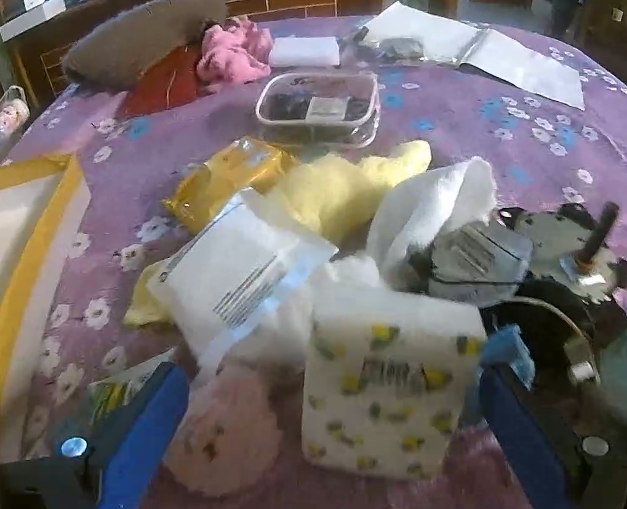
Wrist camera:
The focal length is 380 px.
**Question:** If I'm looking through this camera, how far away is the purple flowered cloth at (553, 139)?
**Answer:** Approximately 299 millimetres

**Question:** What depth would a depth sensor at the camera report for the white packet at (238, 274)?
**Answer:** Approximately 170 millimetres

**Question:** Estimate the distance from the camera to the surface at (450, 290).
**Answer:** Approximately 156 millimetres

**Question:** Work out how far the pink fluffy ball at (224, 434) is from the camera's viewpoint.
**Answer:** Approximately 129 millimetres

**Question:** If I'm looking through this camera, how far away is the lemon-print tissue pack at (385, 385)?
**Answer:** Approximately 113 millimetres

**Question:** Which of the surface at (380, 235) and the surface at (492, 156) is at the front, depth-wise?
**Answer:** The surface at (380, 235)

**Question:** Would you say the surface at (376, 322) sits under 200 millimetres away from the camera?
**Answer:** Yep

